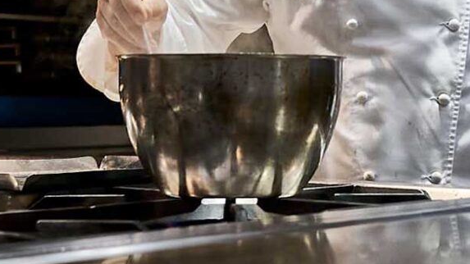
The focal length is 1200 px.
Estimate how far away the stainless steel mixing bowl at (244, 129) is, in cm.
103.2
